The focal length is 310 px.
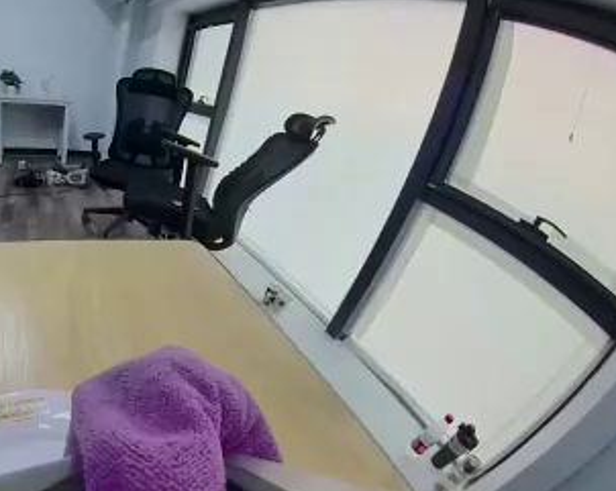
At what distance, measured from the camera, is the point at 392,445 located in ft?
3.661

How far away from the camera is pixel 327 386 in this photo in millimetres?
251

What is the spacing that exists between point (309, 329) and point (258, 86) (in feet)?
5.586

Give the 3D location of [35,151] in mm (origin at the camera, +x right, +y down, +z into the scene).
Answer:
(-2987, -1298, 2650)

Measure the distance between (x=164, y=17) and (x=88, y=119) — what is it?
149.5 cm

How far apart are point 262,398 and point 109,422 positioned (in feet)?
0.513

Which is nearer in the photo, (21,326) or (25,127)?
(21,326)

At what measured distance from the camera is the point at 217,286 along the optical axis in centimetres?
31.8

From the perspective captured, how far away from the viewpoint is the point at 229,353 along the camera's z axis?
23.3 centimetres

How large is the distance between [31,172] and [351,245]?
9.160 feet

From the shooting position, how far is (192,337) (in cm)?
23.1

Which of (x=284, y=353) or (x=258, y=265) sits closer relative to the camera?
(x=284, y=353)

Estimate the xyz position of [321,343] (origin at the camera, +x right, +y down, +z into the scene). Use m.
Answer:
(0.081, 0.462, 1.505)

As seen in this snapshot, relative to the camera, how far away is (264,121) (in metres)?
2.153

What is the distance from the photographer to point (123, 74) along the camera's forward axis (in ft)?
9.447

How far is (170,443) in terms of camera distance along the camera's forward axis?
6.4cm

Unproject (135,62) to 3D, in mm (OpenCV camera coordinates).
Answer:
(-1678, -2153, 2916)

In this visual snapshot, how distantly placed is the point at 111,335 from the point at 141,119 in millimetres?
2150

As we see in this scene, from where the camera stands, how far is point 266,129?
2140 mm

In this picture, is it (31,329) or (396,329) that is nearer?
(31,329)

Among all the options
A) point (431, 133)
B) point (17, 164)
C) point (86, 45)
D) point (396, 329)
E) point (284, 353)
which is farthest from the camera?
point (86, 45)

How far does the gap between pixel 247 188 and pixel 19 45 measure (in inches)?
130.56

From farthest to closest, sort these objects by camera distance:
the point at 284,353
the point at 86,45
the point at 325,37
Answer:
the point at 86,45
the point at 325,37
the point at 284,353
